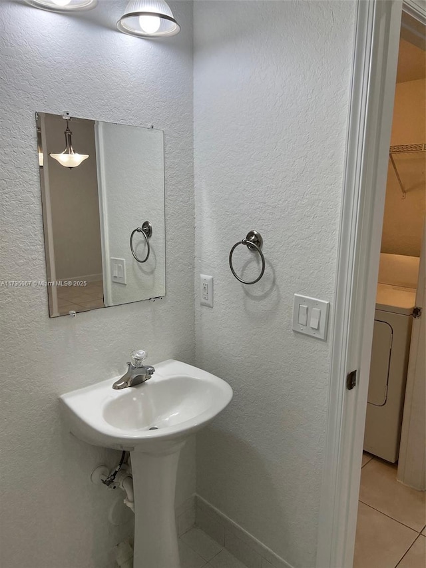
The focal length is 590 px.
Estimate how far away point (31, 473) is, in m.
1.866
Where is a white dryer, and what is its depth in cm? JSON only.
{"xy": [390, 354], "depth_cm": 268.2}
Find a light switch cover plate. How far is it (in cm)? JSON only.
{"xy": [311, 316], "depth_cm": 181.9}
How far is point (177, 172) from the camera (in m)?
2.089
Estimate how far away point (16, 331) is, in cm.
177.3
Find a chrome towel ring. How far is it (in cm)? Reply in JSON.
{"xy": [251, 245], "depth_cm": 193.2}
